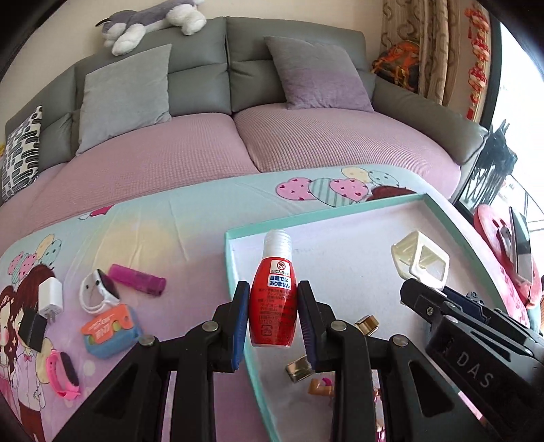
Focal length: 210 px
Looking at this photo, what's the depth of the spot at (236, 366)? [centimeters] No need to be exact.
7 centimeters, roughly.
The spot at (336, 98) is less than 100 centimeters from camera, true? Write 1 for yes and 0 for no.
1
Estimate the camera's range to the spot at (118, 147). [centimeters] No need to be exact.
Depth: 45 centimeters.
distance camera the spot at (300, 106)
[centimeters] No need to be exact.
The depth is 63 centimeters.
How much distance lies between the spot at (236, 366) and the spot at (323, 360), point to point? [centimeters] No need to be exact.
approx 3 centimeters
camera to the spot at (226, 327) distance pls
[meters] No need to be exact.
About 0.08 meters.
